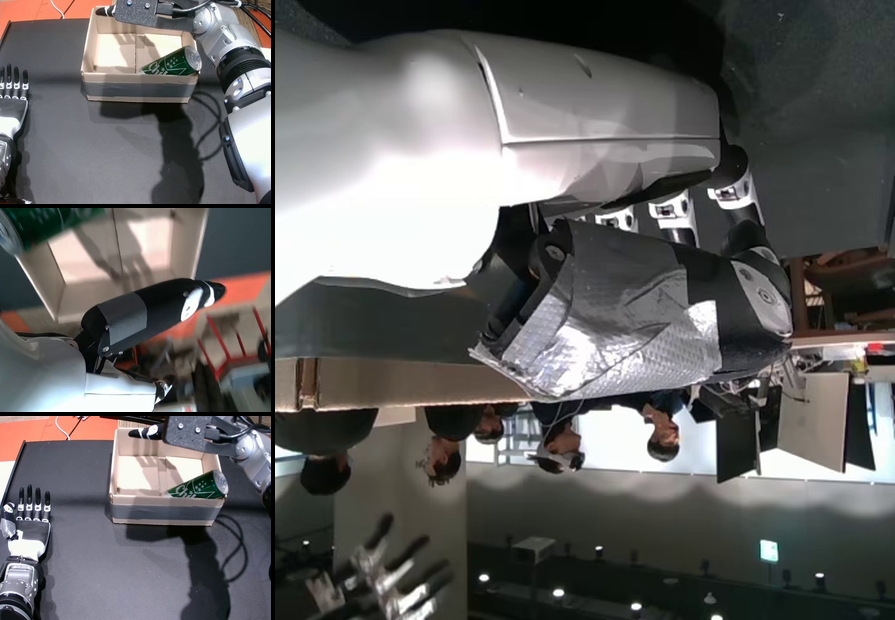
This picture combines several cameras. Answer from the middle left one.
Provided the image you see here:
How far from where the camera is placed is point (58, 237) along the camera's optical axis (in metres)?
0.304

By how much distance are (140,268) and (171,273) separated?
6.3 cm

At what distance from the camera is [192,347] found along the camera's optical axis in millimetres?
2211

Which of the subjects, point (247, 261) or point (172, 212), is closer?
point (172, 212)

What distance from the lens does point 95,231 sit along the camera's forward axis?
0.306m

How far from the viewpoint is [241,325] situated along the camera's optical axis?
201.8cm

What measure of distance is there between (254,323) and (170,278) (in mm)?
2049

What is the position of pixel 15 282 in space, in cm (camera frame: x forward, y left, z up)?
(36.0, 22.8, 5.3)

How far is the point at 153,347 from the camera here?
2.065 m

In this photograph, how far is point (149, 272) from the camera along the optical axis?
383mm

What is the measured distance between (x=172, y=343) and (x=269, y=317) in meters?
1.020

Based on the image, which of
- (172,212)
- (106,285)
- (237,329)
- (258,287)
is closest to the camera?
(172,212)

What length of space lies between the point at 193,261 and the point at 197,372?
211.7cm

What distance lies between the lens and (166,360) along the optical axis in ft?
7.028

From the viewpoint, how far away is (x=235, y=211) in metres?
0.314

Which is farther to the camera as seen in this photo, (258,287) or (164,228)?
(258,287)

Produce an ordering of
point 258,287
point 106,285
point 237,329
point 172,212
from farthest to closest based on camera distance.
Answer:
point 237,329, point 258,287, point 106,285, point 172,212

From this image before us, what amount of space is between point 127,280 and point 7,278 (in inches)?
8.83

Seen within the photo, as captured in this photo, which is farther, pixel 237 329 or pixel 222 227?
pixel 237 329

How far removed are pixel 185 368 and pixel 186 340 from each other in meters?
0.452

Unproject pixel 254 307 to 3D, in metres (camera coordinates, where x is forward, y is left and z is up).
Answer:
(1.794, -1.107, 0.023)

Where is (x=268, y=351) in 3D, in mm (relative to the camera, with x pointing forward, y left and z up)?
(1658, -1145, -359)

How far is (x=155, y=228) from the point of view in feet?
1.040
